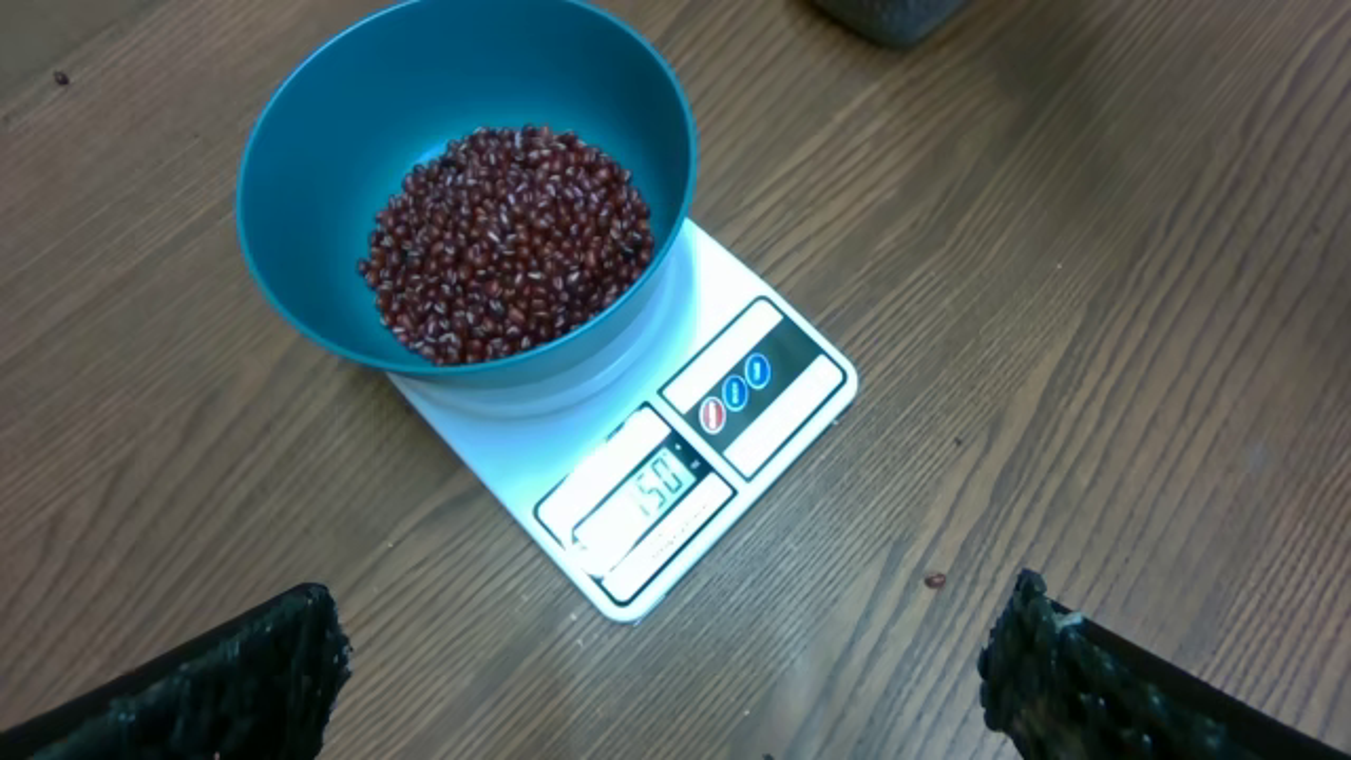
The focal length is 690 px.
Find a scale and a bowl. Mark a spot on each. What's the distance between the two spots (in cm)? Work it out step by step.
Scale: pixel (625, 452), depth ≈ 29.3 cm
Bowl: pixel (448, 66), depth ≈ 29.7 cm
Difference in the image plane ≈ 18.5 cm
Depth difference = 29.7 - 29.3 = 0.4 cm
Distance = sqrt(difference in the image plane^2 + depth difference^2) = sqrt(18.5^2 + 0.4^2) = 18.5 cm
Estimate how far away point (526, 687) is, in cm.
27.8
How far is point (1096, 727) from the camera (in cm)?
7.5
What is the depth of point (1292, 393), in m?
0.315
